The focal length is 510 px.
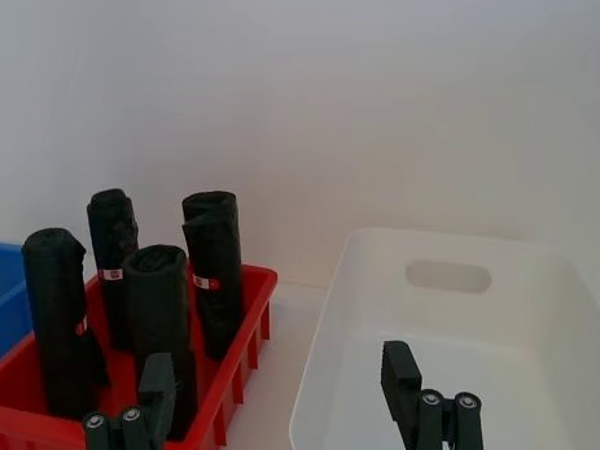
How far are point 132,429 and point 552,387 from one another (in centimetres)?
41.0

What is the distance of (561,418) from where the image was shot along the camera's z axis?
41.8 cm

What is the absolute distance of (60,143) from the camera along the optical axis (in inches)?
24.57

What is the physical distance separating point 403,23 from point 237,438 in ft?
1.305

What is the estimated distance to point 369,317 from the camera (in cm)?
52.4

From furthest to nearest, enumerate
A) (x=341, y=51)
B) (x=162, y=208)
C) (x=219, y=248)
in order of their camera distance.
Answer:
1. (x=162, y=208)
2. (x=341, y=51)
3. (x=219, y=248)

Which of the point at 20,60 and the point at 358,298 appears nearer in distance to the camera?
the point at 358,298

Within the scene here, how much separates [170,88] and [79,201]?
0.696 feet

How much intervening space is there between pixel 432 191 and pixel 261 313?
22.4 cm

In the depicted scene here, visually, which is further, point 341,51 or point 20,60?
point 20,60

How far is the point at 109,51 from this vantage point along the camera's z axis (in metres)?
0.559

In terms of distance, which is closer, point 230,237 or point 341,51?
point 230,237

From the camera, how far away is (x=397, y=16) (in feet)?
1.575

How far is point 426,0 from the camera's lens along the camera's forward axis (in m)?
0.469

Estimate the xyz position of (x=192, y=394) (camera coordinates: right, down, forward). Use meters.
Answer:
(-0.081, 0.127, 0.381)

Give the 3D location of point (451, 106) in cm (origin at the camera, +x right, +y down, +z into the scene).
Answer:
(14.8, -11.6, 50.4)

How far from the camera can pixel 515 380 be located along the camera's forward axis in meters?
0.469

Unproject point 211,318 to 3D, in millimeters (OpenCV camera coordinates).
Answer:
(-80, 84, 463)

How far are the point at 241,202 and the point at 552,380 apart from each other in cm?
35.8

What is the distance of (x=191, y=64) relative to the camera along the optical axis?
1.786 ft

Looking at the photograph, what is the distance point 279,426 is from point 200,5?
0.414m

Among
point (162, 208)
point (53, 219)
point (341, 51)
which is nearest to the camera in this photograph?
point (341, 51)

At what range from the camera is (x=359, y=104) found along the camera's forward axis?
52.2cm
